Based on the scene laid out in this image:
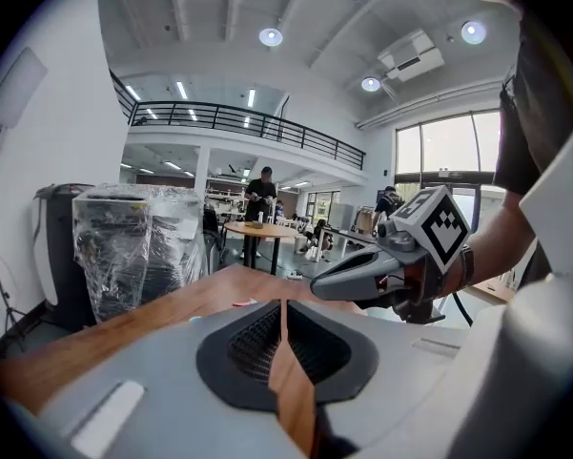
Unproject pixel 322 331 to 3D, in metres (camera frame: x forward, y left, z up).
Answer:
(0.068, -0.020, -0.055)

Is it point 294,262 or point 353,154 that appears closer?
point 294,262

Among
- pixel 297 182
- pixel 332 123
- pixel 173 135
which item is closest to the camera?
pixel 173 135

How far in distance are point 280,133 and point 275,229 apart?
10.439 feet

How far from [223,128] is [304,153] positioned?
2281 millimetres

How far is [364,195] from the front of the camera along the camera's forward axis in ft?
14.29

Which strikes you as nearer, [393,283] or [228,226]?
[393,283]

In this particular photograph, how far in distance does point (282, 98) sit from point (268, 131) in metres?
1.32

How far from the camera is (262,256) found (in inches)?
113.86

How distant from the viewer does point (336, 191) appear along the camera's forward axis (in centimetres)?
528.8

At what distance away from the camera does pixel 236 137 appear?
10.199 feet

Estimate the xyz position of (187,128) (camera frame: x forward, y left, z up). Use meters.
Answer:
(2.676, 2.416, 2.487)

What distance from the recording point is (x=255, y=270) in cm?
64.3

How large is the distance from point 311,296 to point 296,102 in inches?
194.29

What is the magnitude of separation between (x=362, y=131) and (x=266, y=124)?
332.6cm

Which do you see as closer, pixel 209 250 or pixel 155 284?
pixel 155 284

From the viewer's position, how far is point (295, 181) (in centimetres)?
551.6

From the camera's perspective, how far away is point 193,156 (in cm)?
359.5

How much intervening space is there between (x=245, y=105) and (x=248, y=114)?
23.18 inches

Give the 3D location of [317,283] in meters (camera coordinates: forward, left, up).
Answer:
(0.164, -0.036, -0.065)

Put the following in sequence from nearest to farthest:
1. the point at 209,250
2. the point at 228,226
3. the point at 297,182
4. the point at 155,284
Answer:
the point at 155,284
the point at 209,250
the point at 228,226
the point at 297,182

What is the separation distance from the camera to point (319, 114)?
144.55 inches

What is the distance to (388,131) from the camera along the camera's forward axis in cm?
345.0
